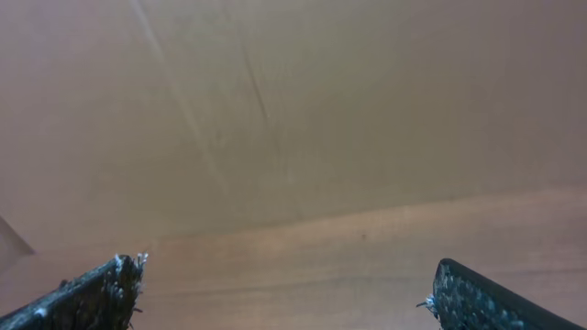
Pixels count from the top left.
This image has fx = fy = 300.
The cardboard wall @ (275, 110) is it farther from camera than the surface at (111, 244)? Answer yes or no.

no

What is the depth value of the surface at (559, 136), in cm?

47.5 centimetres

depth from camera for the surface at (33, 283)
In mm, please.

772 millimetres

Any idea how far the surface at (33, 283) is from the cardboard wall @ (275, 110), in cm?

80.6 centimetres

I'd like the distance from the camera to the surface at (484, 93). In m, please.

0.454 metres

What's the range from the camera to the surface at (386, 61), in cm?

44.9 centimetres

